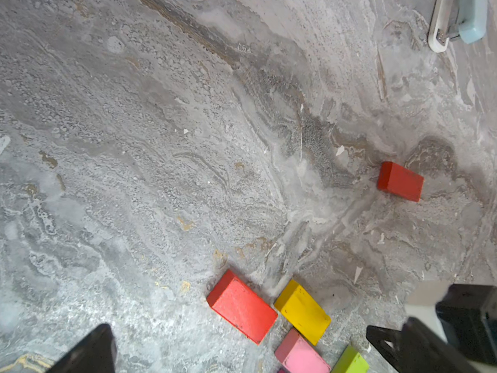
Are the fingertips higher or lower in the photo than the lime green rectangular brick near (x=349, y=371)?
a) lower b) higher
b
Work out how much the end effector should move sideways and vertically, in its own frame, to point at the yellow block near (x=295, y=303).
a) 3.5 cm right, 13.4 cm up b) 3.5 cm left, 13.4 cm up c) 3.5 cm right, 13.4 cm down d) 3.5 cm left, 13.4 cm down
c
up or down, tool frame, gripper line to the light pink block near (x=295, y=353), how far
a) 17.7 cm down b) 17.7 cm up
a
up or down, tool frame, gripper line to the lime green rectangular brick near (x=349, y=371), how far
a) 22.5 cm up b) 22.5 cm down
b
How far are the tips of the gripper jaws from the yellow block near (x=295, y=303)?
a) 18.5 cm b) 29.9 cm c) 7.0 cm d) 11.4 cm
a
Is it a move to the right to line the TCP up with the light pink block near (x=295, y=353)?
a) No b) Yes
b
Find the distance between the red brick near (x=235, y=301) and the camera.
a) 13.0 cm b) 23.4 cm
b
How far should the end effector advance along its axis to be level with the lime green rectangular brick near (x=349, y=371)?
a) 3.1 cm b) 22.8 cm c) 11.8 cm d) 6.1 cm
c
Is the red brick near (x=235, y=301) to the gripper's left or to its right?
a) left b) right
a
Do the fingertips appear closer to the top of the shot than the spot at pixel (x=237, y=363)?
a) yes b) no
a
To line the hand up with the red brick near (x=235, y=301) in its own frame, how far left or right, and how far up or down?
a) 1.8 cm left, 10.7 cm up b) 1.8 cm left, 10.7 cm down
b
